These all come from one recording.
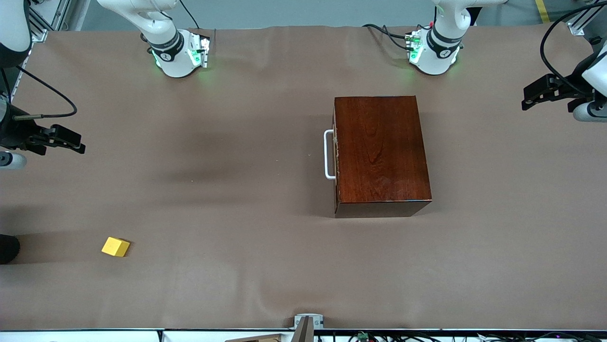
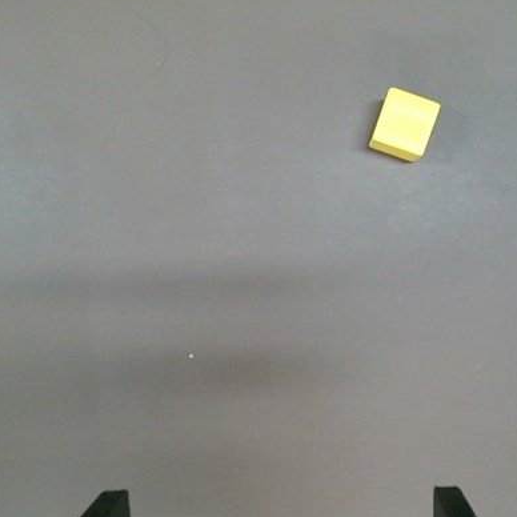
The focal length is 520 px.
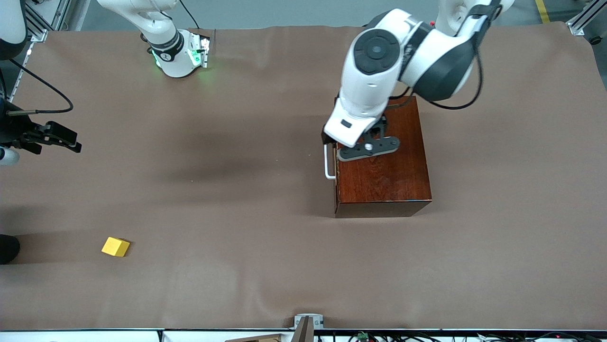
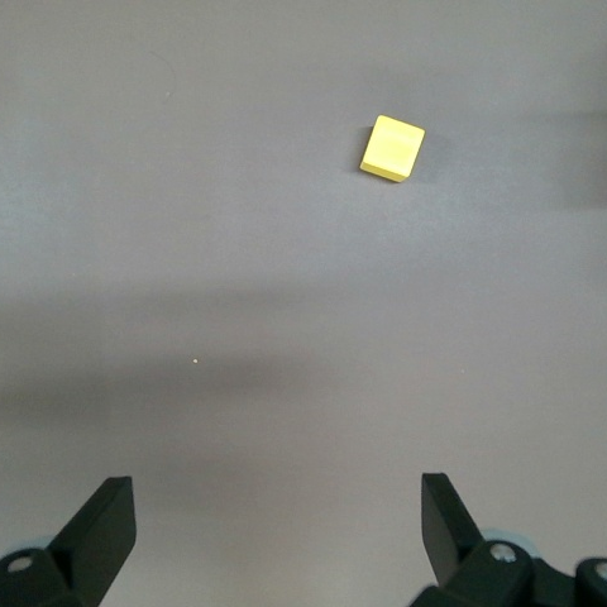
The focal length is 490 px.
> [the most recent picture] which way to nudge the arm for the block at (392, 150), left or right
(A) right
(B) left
(A)
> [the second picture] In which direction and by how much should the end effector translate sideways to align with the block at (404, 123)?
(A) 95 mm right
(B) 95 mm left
(A)
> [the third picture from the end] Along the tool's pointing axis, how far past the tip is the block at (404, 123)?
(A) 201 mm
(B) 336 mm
(B)
